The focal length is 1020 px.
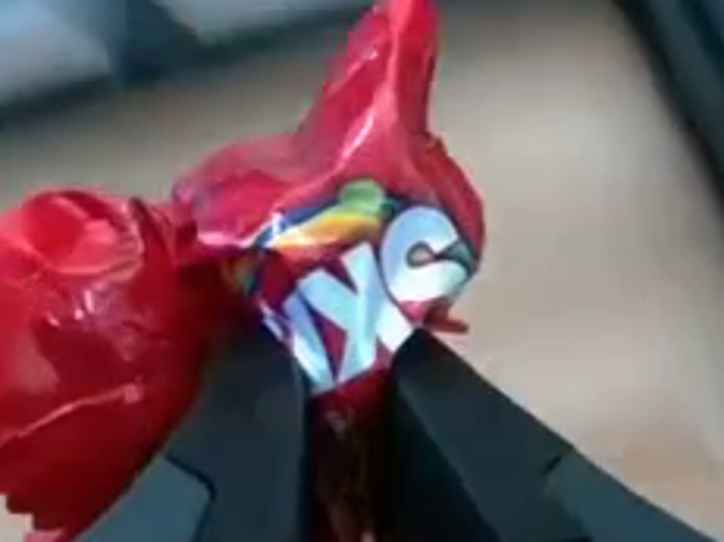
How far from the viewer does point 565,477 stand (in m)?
0.075

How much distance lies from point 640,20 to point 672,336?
90mm

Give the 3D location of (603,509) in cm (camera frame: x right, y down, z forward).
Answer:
(1.5, 1.5, 7.0)

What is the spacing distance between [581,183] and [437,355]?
0.200 m

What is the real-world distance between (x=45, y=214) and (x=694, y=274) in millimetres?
211

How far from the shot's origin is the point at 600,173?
0.944ft

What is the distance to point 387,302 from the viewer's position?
93mm

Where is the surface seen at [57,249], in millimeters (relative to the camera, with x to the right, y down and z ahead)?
(-31, -2, 100)

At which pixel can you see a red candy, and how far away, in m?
[195,336], 0.099 m

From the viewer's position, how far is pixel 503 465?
0.075 m

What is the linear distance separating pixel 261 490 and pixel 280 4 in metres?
0.242

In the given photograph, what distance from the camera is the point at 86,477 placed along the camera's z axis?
0.319 ft

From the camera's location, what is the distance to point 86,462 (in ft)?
0.318

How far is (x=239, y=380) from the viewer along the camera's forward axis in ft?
0.297

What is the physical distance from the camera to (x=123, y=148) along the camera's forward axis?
0.977 feet

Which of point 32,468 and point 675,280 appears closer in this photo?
point 32,468

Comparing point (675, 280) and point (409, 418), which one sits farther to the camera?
point (675, 280)

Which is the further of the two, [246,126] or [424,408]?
[246,126]
